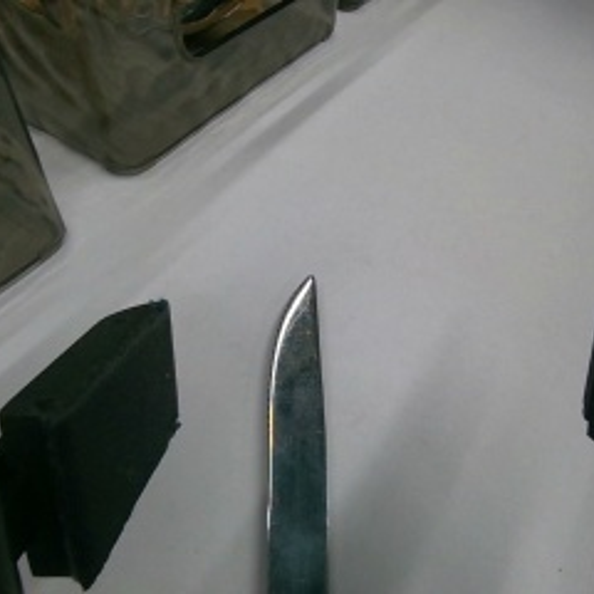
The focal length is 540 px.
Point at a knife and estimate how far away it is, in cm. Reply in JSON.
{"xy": [295, 434], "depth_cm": 14.4}
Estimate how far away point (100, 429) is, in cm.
7.2
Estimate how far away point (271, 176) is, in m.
0.207
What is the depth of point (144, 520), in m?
0.129
